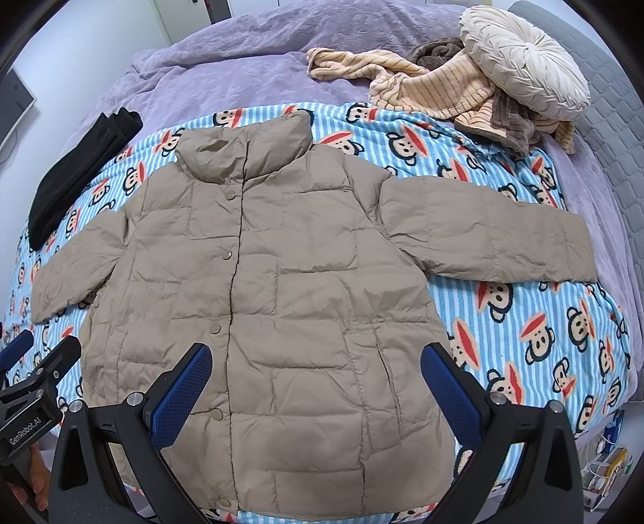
range to the point at (424, 408) = 24.6cm
farther object (the point at (166, 166) | the point at (248, 375)) = the point at (166, 166)
the point at (189, 445) camera depth = 21.8cm
the point at (323, 231) z-depth = 32.8cm
camera range to the point at (497, 277) = 27.4cm
camera depth of the point at (355, 152) = 40.3cm
